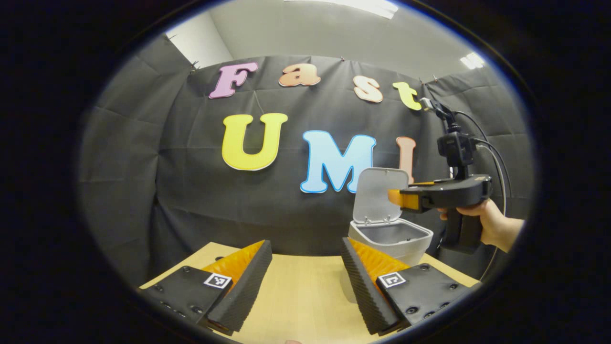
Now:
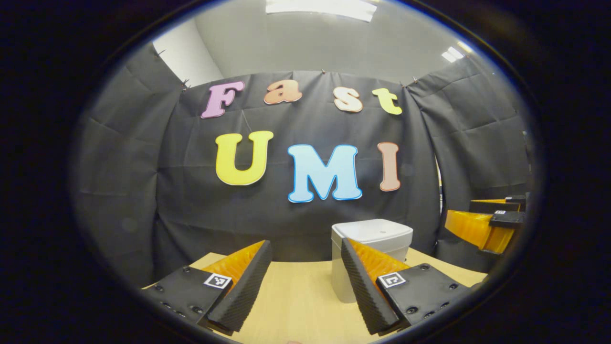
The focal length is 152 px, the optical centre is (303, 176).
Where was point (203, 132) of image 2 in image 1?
[210, 113]
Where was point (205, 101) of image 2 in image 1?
[214, 81]
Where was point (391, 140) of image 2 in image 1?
[409, 136]
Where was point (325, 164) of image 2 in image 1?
[342, 153]
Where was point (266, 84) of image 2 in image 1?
[281, 67]
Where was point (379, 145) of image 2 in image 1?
[397, 139]
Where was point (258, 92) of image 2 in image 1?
[272, 74]
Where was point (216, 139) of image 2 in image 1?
[225, 120]
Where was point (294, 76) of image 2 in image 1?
[312, 60]
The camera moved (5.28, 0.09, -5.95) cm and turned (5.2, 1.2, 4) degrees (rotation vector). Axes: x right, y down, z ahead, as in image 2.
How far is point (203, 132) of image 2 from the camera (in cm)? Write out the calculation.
In image 1: (210, 113)
Lens distortion: too large to triangulate
Depth: about 82.2 cm
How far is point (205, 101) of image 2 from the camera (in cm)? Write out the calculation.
In image 1: (214, 81)
Lens distortion: too large to triangulate
Depth: about 87.5 cm
